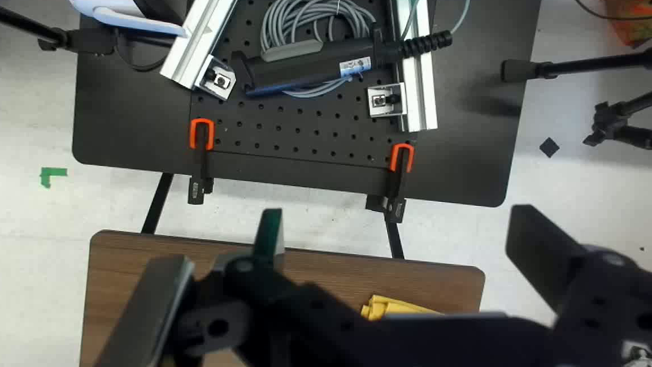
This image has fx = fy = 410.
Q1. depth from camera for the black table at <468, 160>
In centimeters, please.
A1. 61.0 cm

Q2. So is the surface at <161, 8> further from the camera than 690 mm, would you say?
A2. no

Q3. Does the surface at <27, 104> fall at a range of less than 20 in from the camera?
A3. no

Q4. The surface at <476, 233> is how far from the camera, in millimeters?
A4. 1505 mm

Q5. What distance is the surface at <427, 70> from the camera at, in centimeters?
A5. 53.7 cm

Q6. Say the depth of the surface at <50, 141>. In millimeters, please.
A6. 1227 mm

